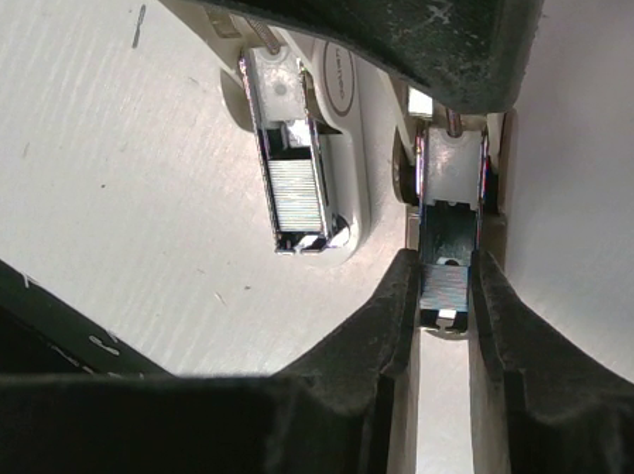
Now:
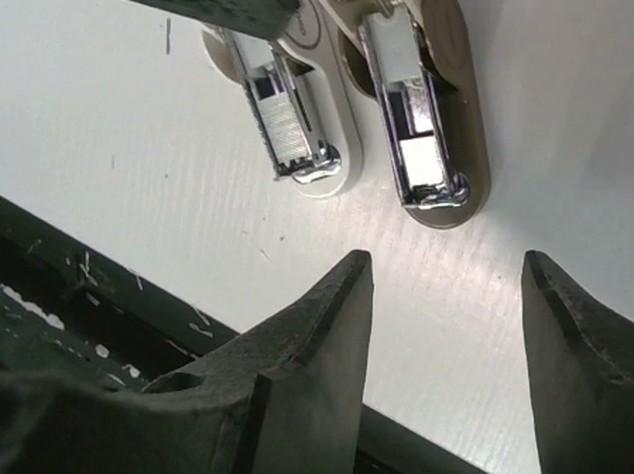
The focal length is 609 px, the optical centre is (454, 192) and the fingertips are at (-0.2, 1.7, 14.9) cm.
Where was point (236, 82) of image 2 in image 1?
[247, 128]
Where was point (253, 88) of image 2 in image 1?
[265, 138]
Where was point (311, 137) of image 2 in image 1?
[327, 211]
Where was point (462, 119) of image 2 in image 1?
[495, 239]
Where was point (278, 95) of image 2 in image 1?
[297, 157]
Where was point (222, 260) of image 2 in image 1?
[162, 293]
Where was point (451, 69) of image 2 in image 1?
[503, 199]
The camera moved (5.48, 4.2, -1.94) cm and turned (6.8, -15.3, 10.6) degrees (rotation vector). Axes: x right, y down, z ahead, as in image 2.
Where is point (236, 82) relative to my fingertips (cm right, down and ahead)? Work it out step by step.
Same point in image 1: (247, 128)
Lens distortion: small
Corrected for the turn = (247, 128) rotated by (-6.8, 15.3, -10.6) degrees = (415, 224)
Disparity in x = 415 - 236 = 179 px
Pixels from centre = 415 - 454 = -39 px
Depth = (focal length * move right - pixels from centre * move ahead) / disparity = (609 * 5.48 - (-39) * (-1.94)) / 179 = (3337.32 - 75.66) / 179 = 3261.66 / 179 = 18.2 cm
Right of the camera = (x - centre x) * depth / focal length = (236 - 454) * 18.2 / 609 = -6.5 cm
Down from the camera = (y - centre y) * depth / focal length = (82 - 192) * 18.2 / 609 = -3.3 cm
Offset = (right, down, depth) - fingertips = (-6.5, -3.3, 18.2) - (-0.2, 1.7, 14.9) = (-6.3, -5.0, 3.3) cm
Between the fingers? no
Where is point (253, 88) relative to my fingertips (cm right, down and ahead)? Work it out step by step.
Same point in image 1: (265, 138)
Lens distortion: small
Corrected for the turn = (265, 138) rotated by (-6.8, 15.3, -10.6) degrees = (433, 231)
Disparity in x = 433 - 253 = 180 px
Pixels from centre = 433 - 454 = -21 px
Depth = (focal length * move right - pixels from centre * move ahead) / disparity = (609 * 5.48 - (-21) * (-1.94)) / 180 = (3337.32 - 40.74) / 180 = 3296.58 / 180 = 18.3 cm
Right of the camera = (x - centre x) * depth / focal length = (253 - 454) * 18.3 / 609 = -6.0 cm
Down from the camera = (y - centre y) * depth / focal length = (88 - 192) * 18.3 / 609 = -3.1 cm
Offset = (right, down, depth) - fingertips = (-6.0, -3.1, 18.3) - (-0.2, 1.7, 14.9) = (-5.8, -4.8, 3.4) cm
Between the fingers? no
